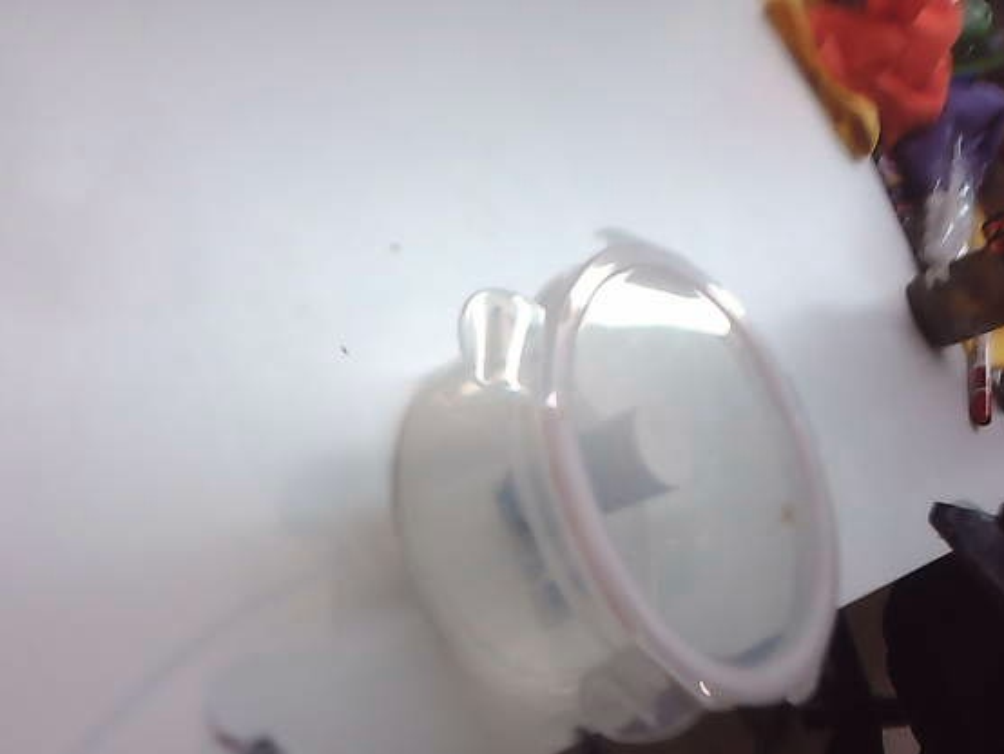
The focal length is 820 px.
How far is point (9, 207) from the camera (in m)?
0.228
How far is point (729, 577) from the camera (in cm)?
28.8
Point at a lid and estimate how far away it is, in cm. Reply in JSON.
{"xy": [685, 479], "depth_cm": 28.9}
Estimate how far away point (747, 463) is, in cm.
31.1
